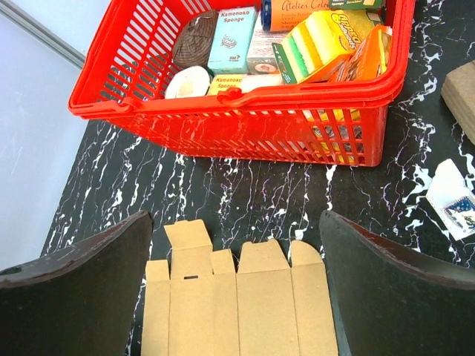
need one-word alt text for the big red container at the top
Basket
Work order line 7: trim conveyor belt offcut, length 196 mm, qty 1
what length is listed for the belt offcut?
196 mm
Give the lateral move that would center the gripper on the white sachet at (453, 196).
Right by 273 mm
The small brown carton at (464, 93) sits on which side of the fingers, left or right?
Right
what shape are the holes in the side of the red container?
Narrow upright slots
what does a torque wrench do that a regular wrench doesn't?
It lets you tighten a fastener to a set torque.
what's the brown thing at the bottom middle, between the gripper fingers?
It's a piece of brown cardboard packaging with flaps.
